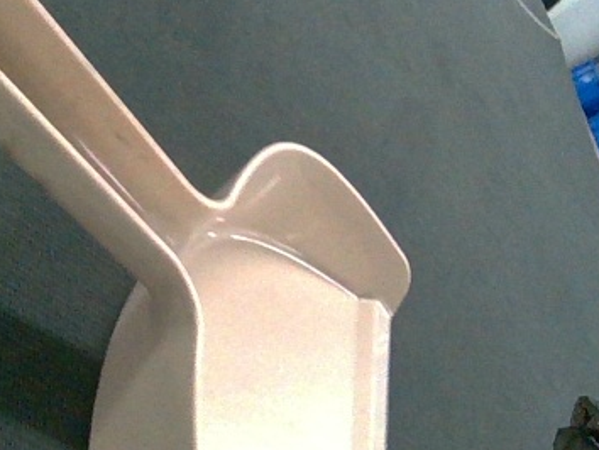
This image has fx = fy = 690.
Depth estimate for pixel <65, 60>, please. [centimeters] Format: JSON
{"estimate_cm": 17.3}

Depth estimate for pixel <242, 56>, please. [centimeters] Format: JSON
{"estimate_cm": 41.6}

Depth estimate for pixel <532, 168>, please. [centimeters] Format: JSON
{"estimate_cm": 82.3}

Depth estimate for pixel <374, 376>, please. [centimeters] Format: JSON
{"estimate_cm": 34.5}

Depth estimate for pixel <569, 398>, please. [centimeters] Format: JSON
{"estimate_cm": 56.6}

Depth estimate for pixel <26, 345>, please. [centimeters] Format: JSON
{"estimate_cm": 21.2}

